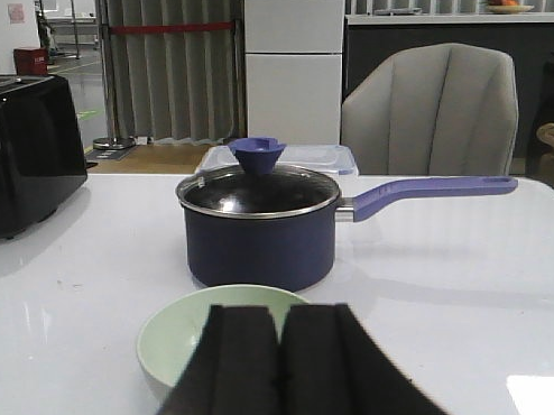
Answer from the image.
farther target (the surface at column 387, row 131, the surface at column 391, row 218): surface at column 387, row 131
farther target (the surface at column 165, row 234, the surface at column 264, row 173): surface at column 165, row 234
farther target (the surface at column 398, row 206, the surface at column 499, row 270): surface at column 398, row 206
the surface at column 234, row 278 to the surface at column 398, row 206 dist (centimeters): 34.5
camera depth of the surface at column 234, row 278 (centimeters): 54.0
